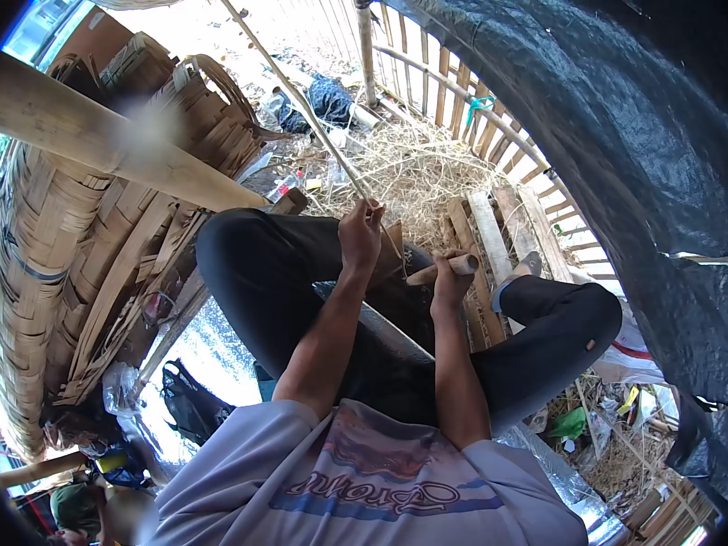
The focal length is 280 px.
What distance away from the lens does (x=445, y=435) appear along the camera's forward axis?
37.1 cm

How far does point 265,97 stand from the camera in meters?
1.288

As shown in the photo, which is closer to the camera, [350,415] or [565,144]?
[350,415]

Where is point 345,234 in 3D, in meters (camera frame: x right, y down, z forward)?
(-0.030, -0.062, 0.448)

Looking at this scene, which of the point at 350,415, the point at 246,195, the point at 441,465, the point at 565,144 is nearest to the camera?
the point at 441,465

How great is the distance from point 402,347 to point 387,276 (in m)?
0.239

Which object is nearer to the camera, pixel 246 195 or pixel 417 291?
pixel 246 195

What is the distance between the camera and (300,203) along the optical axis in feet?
2.130

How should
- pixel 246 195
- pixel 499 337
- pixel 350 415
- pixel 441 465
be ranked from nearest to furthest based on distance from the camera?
pixel 441 465 < pixel 350 415 < pixel 246 195 < pixel 499 337

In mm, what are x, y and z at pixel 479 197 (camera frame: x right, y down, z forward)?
(388, -255, 859)

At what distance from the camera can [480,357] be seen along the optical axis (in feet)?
1.460

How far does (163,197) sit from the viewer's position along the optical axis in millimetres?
472

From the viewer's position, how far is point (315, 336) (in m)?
0.352

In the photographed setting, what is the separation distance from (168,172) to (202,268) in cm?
20.4

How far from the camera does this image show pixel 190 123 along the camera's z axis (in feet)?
1.473

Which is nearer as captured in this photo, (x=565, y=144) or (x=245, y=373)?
(x=565, y=144)

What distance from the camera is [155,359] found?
25.41 inches

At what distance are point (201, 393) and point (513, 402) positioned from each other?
753 millimetres

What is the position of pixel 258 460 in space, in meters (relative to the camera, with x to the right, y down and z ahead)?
(-0.091, 0.159, 0.185)

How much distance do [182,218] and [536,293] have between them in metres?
0.821

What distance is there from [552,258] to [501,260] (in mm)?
220

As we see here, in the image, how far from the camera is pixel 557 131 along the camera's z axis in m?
0.410

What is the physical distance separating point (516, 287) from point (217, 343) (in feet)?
2.604
